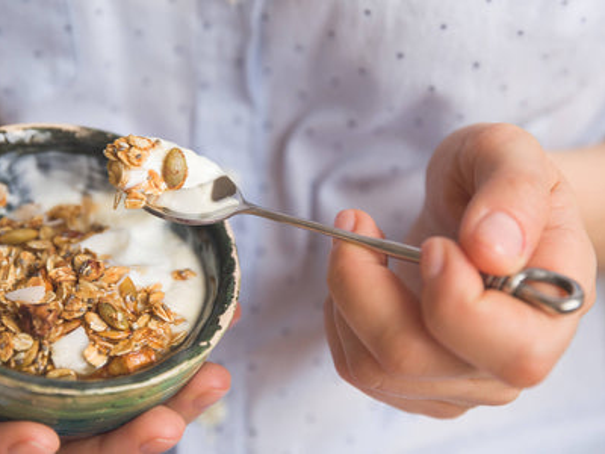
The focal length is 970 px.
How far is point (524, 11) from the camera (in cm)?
39.3
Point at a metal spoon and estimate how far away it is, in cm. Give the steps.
Position in the image: (513, 285)
Endpoints: (150, 203), (583, 300)
Span in pixels = sqrt((583 - 150)^2 + (300 - 203)^2) = 444 px
Actual span: about 14.2 cm
Depth = focal length * actual span / span in pixels = 970 * 14.2 / 444 = 31.0 cm
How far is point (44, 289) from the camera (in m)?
0.348
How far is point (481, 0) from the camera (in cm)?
38.9
